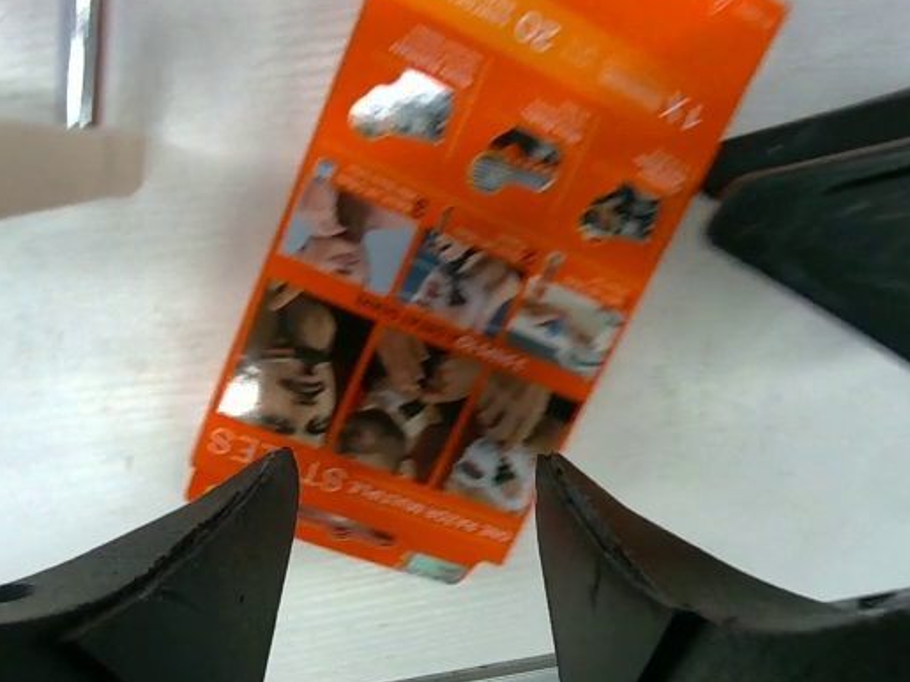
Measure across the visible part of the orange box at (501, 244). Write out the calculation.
Actual size ≈ 9.4 cm
Edges: (302, 167), (638, 298)
Apparent size = sqrt((638 - 302)^2 + (298 - 167)^2) = 361 px
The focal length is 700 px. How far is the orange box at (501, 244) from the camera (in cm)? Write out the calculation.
Distance from the camera = focal length * actual size / apparent size = 700 * 9.4 / 361 = 18.2 cm
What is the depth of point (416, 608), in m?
0.241
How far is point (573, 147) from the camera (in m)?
0.175
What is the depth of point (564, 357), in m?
0.192
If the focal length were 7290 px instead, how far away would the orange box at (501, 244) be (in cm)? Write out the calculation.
Distance from the camera = focal length * actual size / apparent size = 7290 * 9.4 / 361 = 189.8 cm
